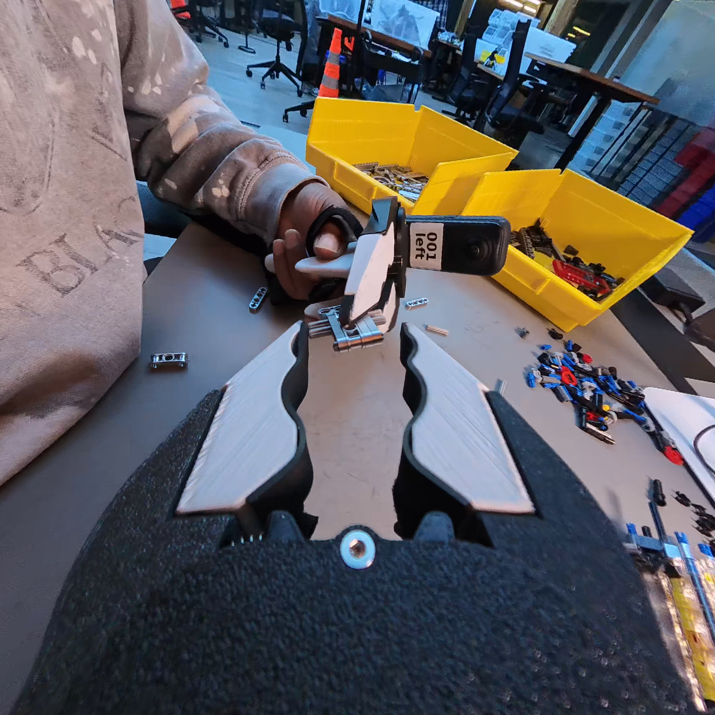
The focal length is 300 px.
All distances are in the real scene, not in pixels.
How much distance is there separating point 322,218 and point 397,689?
205 mm

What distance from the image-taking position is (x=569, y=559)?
0.054 m

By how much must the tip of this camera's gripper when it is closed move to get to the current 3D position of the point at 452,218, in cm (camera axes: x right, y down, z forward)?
(7.8, -9.9, 9.2)

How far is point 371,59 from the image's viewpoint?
1.977 m

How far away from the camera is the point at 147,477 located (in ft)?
0.221

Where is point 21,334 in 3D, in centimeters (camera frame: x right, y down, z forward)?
(-16.6, -1.1, 14.8)

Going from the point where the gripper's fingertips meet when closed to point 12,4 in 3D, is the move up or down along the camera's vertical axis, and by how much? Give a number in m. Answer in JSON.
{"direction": "up", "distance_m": 0.142}

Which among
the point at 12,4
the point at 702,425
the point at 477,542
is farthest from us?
the point at 702,425

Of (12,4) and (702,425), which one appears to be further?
(702,425)

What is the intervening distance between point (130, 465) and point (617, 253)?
2.303 feet

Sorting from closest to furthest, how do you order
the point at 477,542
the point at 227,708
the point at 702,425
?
the point at 227,708, the point at 477,542, the point at 702,425

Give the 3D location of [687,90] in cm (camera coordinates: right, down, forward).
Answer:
(387.3, -313.0, 351.9)

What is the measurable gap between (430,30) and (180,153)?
2798mm

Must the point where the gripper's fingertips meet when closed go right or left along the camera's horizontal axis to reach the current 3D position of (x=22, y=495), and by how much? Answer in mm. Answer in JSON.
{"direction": "left", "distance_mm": 168}

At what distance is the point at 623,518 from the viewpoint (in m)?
0.226

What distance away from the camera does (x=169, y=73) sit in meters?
0.265

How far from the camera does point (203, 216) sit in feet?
1.082

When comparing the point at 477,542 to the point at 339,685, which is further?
the point at 477,542

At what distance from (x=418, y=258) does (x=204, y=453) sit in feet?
0.812

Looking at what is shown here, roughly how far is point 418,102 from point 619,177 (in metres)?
3.177

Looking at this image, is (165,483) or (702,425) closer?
(165,483)

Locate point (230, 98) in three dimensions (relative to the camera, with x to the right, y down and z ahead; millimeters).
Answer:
(-1163, -2375, 2751)

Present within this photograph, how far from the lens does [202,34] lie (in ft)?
13.078

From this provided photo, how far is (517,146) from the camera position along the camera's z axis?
3.141 meters

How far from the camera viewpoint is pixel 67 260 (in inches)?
6.64

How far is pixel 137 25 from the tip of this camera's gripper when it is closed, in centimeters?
29.8
